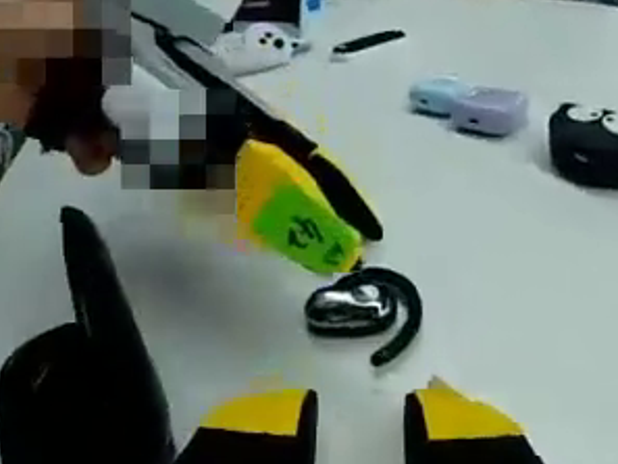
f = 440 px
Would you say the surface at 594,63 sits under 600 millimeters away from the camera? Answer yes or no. yes
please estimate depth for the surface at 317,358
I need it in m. around 0.153 meters
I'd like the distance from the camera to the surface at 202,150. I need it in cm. around 12.9 centimeters
